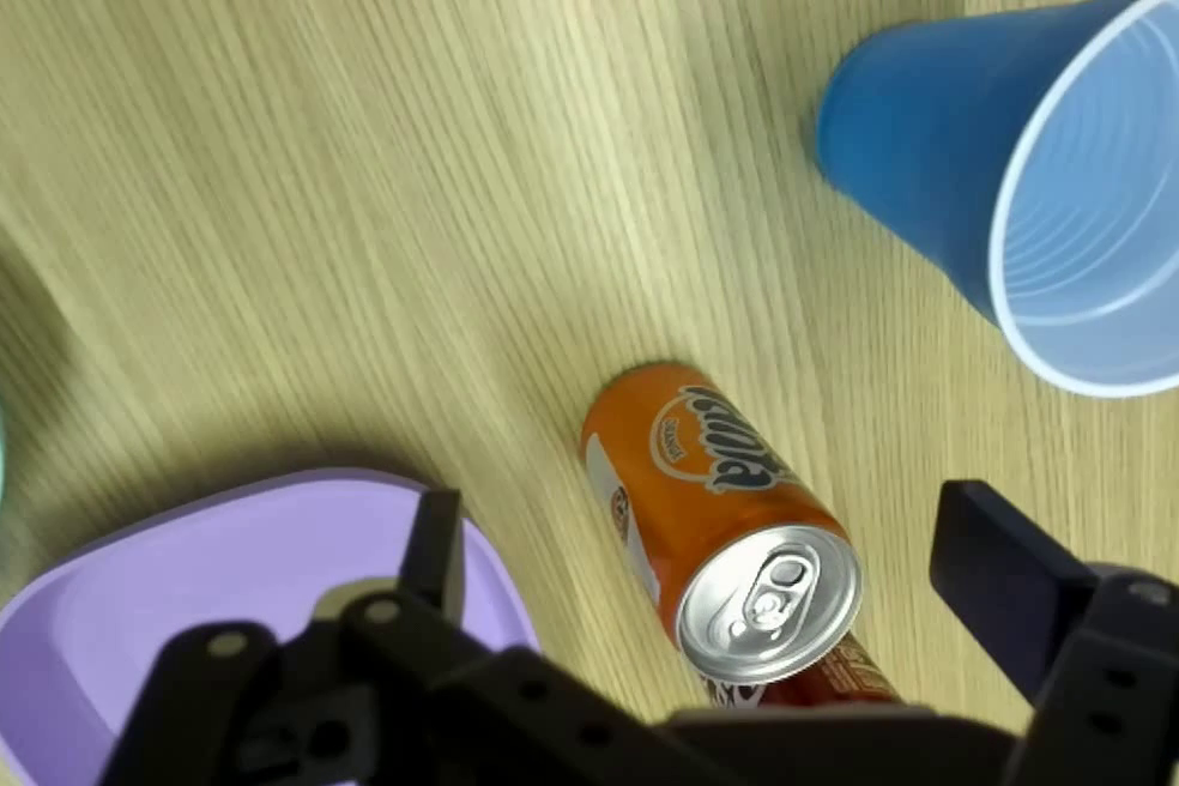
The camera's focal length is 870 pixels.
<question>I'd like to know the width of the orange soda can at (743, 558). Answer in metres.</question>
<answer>0.053 metres</answer>
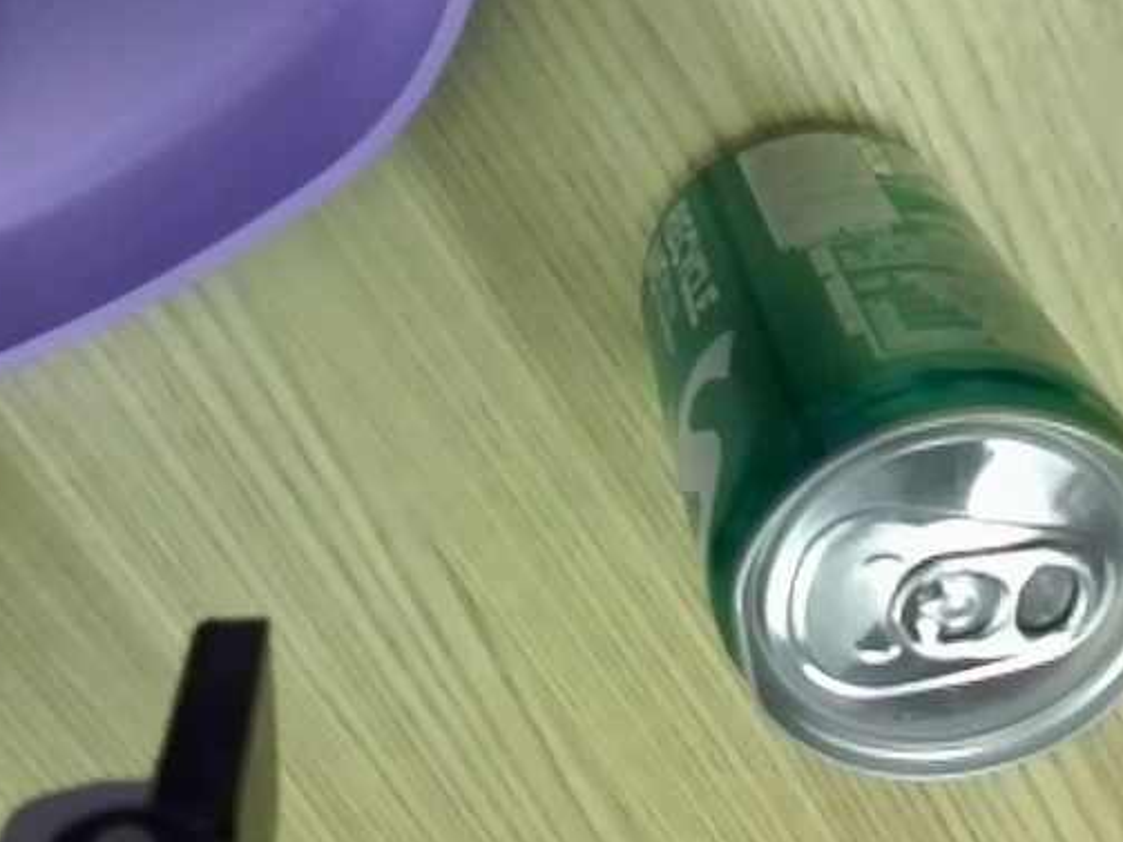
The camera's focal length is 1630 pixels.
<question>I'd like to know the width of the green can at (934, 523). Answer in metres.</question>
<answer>0.051 metres</answer>
